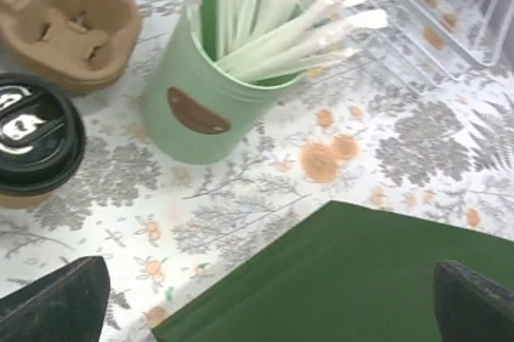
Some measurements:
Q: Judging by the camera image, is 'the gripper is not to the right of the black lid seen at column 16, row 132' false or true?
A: False.
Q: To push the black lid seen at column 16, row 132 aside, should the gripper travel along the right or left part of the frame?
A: Left.
